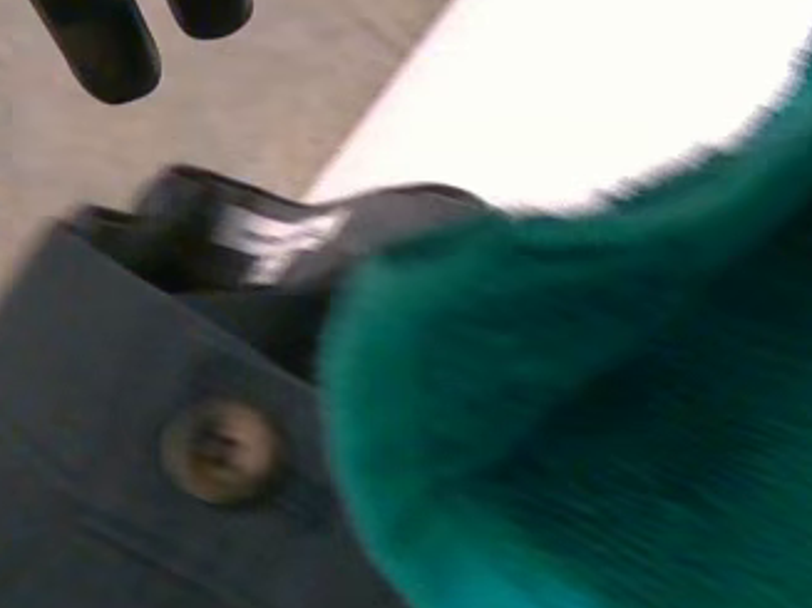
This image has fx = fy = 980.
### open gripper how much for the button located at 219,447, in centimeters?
2.1

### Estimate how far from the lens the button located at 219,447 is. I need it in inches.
6.6

